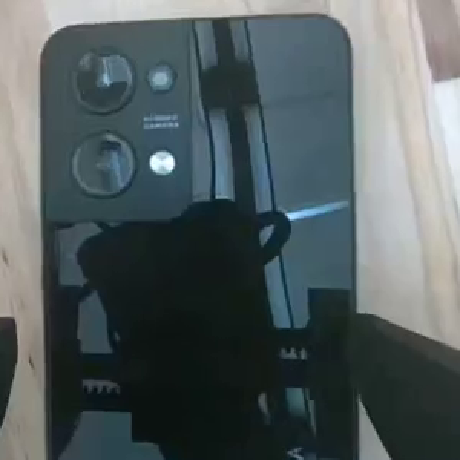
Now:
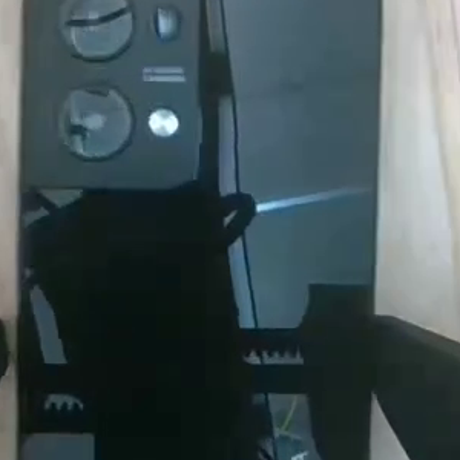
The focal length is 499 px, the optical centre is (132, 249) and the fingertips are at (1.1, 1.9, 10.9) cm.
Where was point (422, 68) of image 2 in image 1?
[389, 101]
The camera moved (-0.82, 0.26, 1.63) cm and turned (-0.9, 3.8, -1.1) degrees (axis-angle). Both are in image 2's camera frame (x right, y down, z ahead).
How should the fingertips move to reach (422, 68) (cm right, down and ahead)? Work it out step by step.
Match in image 1: (389, 101)
Lens distortion: small
Corrected for the turn = (389, 101) rotated by (0.9, -3.8, 1.1) degrees = (352, 102)
Disparity in x = 352 - 422 = -70 px
Pixels from centre = 352 - 132 = 220 px
Depth = (focal length * move right - pixels from centre * move ahead) / disparity = (499 * (-0.82) - 220 * 1.63) / (-70) = (-409.18 - 358.6) / (-70) = -767.78 / (-70) = 11.0 cm
Right of the camera ~ 6.5 cm
Down from the camera ~ -4.1 cm
Offset = (right, down, depth) - fingertips = (6.5, -4.1, 11.0) - (1.1, 1.9, 10.9) = (5.4, -6.0, 0.1) cm
Would the fingertips close on that exact spot? no
